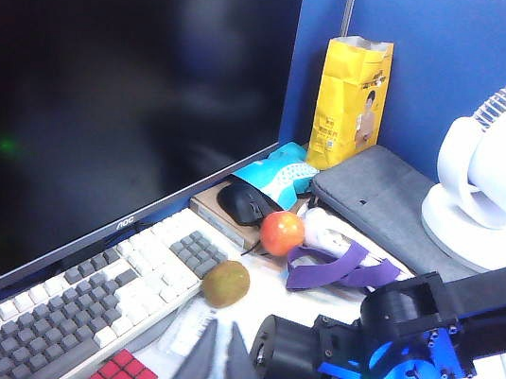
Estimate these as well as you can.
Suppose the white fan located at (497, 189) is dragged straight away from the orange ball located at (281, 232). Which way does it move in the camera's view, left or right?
right

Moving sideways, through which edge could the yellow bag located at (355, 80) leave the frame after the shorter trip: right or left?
right

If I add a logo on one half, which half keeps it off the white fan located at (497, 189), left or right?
left

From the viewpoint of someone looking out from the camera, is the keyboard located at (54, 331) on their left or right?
left

